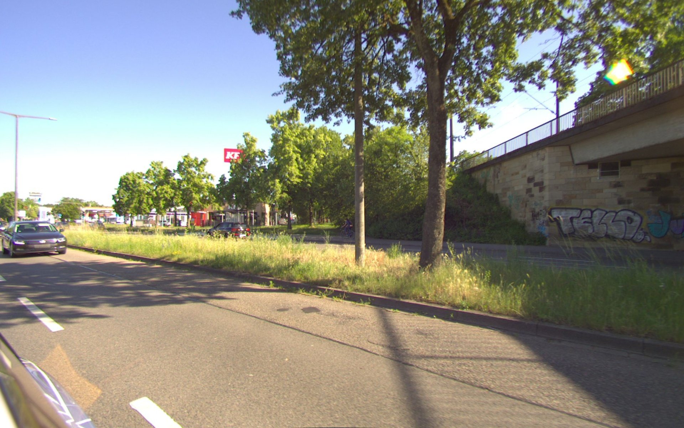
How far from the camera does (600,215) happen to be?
18.8 m

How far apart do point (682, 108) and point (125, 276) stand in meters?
19.8

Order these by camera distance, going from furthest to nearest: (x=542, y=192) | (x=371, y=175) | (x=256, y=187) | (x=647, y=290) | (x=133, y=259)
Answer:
(x=256, y=187), (x=371, y=175), (x=542, y=192), (x=133, y=259), (x=647, y=290)

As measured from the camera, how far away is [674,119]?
1379 cm

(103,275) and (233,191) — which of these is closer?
(103,275)

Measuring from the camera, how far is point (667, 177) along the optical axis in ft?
56.0

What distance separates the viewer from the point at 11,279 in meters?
9.12

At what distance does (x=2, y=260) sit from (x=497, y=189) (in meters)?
28.4

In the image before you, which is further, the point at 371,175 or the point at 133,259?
the point at 371,175

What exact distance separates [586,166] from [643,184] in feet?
8.39

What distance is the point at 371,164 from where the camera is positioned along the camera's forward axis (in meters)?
30.6

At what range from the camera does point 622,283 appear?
5.70 metres

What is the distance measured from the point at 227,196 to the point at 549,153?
113 feet

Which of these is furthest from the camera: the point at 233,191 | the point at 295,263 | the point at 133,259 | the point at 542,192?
the point at 233,191

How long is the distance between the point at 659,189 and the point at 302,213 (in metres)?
61.1

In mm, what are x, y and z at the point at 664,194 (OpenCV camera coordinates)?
(15806, -865, 17126)

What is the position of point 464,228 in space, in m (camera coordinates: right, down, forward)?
(8.95, 1.06, 24.95)

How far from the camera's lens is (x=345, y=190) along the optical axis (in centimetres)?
3235

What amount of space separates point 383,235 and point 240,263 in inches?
768

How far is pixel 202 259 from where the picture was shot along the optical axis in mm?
10812

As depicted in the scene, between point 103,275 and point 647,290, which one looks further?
point 103,275

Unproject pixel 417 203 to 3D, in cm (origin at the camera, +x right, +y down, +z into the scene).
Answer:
(599, -68, 2625)

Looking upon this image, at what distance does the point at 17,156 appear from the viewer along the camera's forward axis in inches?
1414
